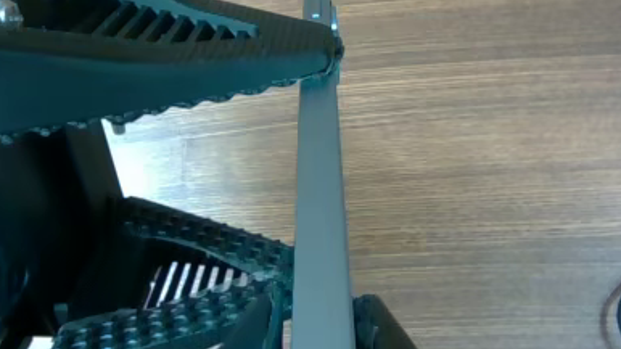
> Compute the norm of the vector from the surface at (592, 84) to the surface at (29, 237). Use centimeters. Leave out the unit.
44.0
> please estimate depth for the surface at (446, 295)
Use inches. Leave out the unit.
15.8
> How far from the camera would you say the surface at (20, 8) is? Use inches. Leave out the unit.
4.1
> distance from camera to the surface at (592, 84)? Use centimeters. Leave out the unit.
43.2
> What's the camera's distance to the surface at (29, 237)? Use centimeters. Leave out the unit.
13.4
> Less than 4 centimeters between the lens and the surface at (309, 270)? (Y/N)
N
